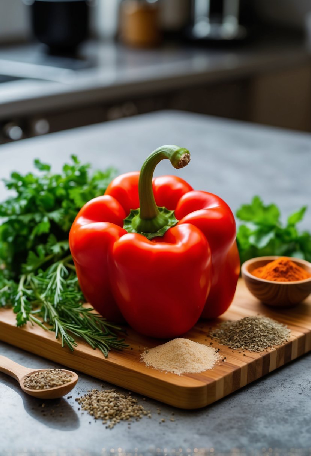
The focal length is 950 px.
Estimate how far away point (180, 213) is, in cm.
55.5
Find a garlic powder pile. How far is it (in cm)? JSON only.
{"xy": [181, 356], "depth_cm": 50.9}
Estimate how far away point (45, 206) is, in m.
0.613
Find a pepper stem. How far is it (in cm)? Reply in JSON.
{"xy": [146, 191], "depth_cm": 52.8}
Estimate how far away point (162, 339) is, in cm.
53.9
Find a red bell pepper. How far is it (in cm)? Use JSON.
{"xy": [157, 249], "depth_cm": 51.6}
